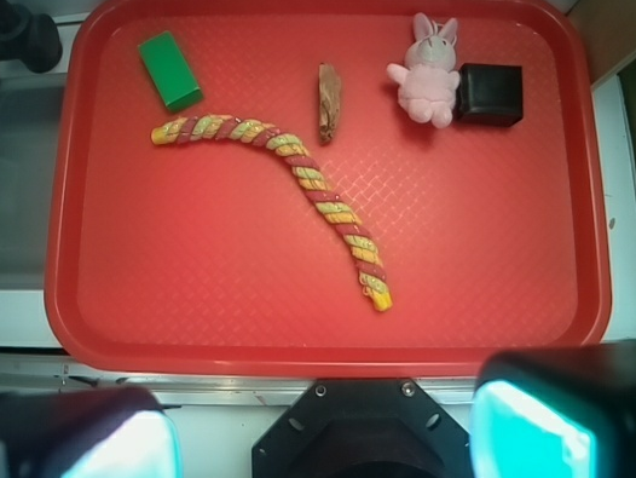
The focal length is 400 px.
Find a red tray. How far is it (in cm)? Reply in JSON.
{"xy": [324, 328], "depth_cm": 28.6}
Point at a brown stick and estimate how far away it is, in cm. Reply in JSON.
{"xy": [330, 101], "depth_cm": 28.5}
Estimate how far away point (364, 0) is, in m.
0.31
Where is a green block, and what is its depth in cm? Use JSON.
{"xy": [169, 70], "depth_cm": 29.6}
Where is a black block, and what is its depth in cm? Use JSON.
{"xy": [491, 93], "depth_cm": 28.5}
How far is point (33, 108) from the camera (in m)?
0.31
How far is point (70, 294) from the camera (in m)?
0.28
